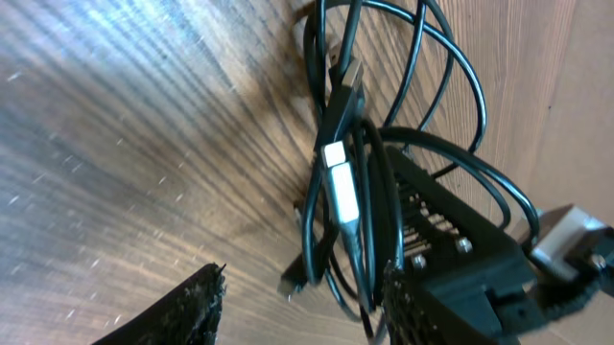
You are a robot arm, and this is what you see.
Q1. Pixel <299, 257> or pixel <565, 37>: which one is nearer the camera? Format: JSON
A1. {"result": "pixel <299, 257>"}

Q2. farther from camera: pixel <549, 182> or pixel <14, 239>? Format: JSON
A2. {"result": "pixel <549, 182>"}

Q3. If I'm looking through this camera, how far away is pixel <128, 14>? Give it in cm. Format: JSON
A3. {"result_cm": 10.2}

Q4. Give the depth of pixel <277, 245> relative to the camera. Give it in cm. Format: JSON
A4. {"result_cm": 20.5}

